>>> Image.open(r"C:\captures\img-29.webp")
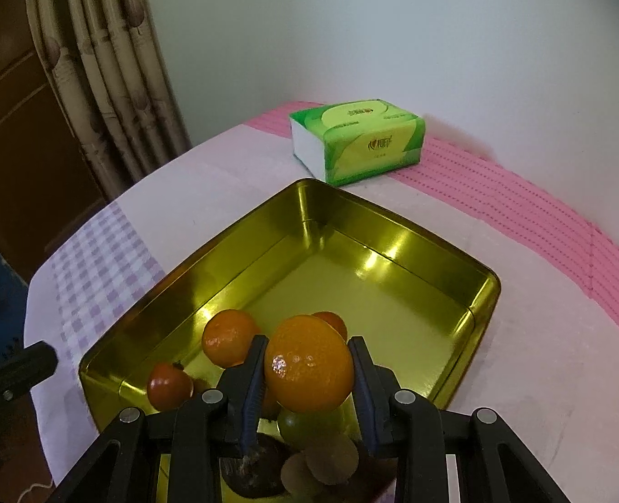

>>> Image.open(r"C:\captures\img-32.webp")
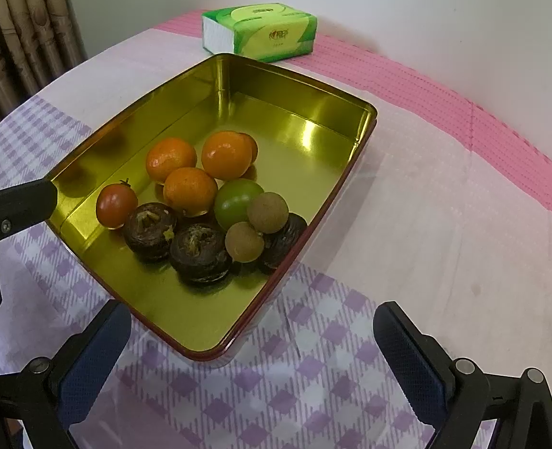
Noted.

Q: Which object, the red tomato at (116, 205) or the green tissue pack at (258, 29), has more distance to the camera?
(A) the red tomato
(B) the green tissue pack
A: B
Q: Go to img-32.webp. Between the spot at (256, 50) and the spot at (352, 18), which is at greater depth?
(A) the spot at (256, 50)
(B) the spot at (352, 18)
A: B
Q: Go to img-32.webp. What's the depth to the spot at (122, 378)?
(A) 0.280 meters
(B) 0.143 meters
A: B
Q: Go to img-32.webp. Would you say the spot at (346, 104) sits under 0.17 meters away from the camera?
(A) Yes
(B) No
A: B
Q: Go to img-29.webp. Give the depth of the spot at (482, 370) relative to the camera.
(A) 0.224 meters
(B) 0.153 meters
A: B
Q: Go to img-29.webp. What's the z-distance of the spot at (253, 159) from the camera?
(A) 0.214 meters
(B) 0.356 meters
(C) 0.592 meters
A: B
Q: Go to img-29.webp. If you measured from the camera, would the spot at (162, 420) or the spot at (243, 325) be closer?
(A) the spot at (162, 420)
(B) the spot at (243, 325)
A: A
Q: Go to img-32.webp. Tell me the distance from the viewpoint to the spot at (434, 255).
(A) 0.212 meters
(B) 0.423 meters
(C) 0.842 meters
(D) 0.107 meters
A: A
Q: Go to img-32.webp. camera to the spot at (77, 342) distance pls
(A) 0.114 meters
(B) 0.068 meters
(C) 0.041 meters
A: B
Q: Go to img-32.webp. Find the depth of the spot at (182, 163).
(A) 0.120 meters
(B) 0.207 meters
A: B
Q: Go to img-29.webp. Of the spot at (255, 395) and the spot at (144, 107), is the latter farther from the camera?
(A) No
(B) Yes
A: B
